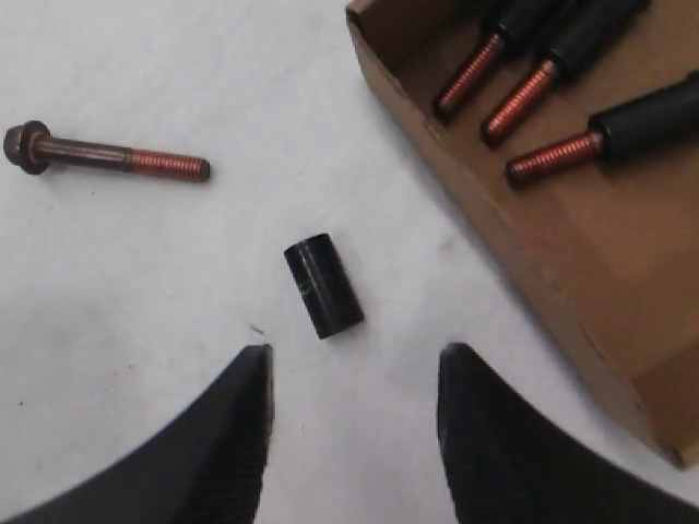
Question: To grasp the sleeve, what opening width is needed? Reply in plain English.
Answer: The sleeve: about 0.7in.

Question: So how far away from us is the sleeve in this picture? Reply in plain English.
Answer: 7.4in or so.

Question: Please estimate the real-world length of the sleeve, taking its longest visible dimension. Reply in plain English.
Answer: It's about 1.4in long.

